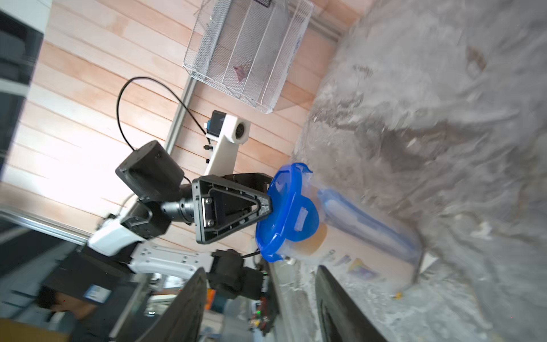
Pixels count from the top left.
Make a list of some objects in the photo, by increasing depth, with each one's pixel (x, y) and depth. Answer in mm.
clear plastic container: [310, 222]; 156 mm
metal wire mesh basket: [246, 50]; 635 mm

